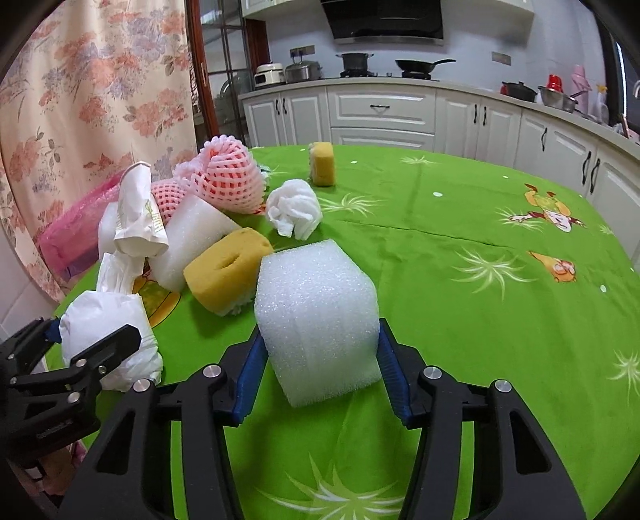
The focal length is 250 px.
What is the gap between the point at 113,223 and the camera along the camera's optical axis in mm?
173

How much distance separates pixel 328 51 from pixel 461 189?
7.188 feet

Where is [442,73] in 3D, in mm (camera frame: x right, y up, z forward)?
(948, 1501, 1331)

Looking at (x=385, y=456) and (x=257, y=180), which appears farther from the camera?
(x=257, y=180)

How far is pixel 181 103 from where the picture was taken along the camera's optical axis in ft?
1.893

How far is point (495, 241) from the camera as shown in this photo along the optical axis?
198mm

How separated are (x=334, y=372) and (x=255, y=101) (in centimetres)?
212.5

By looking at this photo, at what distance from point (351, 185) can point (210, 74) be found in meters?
2.156

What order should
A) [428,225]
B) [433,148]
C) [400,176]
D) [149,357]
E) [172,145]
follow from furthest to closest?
[433,148] > [172,145] > [400,176] > [428,225] > [149,357]

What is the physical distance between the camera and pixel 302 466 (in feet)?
0.300

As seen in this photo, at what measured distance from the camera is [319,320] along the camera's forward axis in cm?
10.2

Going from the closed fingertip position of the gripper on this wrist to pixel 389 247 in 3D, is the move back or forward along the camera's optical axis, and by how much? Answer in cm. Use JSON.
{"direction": "forward", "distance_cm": 7.6}

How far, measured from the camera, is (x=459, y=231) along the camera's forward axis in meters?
0.214

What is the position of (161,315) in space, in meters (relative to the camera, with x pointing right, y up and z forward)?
(-0.136, -0.043, 0.176)

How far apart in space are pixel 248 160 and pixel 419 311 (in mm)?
192

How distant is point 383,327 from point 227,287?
0.340ft

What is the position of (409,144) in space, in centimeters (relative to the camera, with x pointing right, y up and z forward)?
(59.0, 80.6, 144.1)

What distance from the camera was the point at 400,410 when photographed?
0.067m

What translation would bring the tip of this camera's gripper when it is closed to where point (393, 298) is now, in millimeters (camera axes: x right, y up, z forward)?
(48, 13, 35)

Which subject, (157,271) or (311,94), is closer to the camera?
(157,271)

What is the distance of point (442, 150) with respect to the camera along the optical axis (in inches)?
53.89

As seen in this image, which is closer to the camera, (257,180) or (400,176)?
(257,180)

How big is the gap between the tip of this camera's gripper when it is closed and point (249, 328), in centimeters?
6.0

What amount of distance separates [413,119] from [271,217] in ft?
5.116

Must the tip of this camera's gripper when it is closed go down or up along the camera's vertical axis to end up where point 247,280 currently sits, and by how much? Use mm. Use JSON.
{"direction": "up", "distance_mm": 26}

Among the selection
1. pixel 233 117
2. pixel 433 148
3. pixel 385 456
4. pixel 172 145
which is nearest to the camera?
pixel 385 456

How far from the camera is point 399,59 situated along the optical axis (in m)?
1.391
